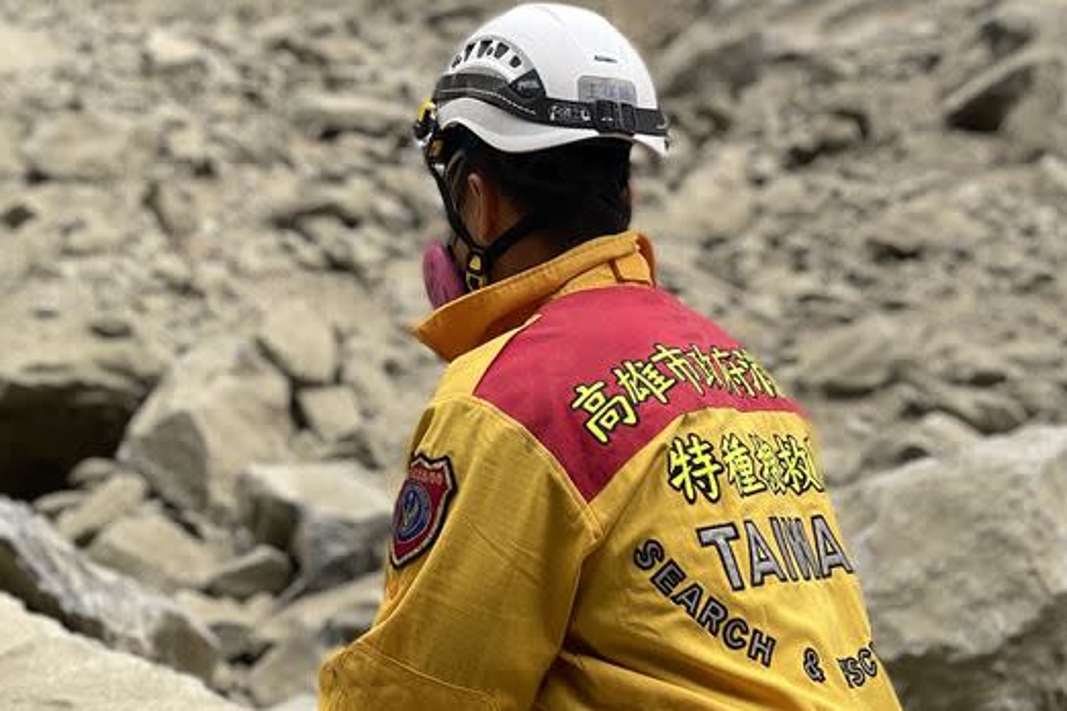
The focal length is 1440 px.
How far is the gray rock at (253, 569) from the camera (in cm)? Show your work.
Opposite edges: (201, 589), (293, 576)
Actual size ≈ 29.3 cm
Apparent size = √((293 - 201)² + (589 - 576)²) = 93 px
Distance from the camera = focal length × actual size / apparent size = 1440 × 29.3 / 93 = 453.7 cm
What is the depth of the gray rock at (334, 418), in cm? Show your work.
Opposite edges: (331, 384), (331, 451)
Actual size ≈ 26.6 cm
Apparent size = 451 - 384 = 67 px
Distance from the camera = focal length × actual size / apparent size = 1440 × 26.6 / 67 = 571.7 cm
